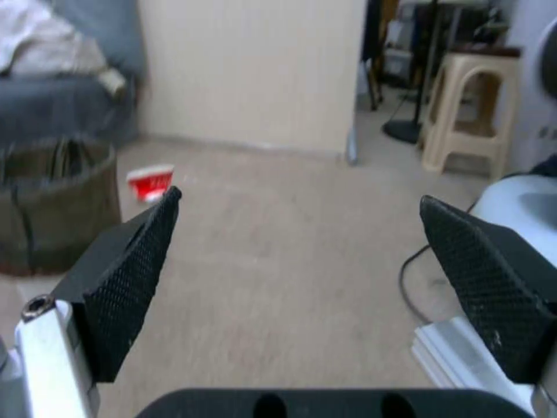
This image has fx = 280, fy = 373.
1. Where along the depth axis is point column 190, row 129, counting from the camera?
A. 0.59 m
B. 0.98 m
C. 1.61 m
C
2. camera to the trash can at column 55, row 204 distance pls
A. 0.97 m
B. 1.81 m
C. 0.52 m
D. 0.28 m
C
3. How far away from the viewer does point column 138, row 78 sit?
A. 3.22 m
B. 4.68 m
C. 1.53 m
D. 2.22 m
C
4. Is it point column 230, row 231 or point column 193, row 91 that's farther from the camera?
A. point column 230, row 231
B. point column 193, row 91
B
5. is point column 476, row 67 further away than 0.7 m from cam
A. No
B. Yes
B
